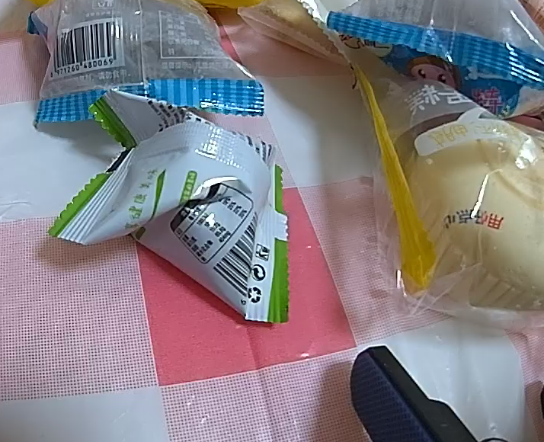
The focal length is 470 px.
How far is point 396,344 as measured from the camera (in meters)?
0.129

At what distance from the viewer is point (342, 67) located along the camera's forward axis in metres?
0.200

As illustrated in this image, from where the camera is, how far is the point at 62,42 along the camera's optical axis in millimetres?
135

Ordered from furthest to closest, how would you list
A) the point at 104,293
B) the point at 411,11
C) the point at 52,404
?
the point at 411,11 > the point at 104,293 > the point at 52,404

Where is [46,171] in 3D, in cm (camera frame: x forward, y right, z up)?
(13.8, -7.2, 1.6)

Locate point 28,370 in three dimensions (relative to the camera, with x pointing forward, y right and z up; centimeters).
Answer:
(10.2, -5.9, -3.8)

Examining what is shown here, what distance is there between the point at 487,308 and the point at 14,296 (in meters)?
0.133

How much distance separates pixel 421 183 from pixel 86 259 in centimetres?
9.5

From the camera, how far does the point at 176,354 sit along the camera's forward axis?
11.4cm

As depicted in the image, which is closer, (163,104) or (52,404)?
(52,404)

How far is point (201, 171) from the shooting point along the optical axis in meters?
0.112

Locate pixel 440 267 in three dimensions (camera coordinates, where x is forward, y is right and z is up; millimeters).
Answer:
(120, 46, -12)

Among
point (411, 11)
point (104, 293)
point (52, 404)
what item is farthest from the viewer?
point (411, 11)

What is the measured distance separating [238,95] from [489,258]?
0.087 meters

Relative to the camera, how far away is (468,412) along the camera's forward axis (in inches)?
4.74

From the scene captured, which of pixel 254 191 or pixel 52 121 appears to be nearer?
pixel 254 191

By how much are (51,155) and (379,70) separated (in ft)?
0.380

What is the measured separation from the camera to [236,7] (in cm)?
19.3

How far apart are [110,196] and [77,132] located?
0.163 ft

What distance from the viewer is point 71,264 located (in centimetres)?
12.1

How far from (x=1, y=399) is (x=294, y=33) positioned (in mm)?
171

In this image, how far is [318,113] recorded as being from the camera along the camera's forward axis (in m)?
0.179
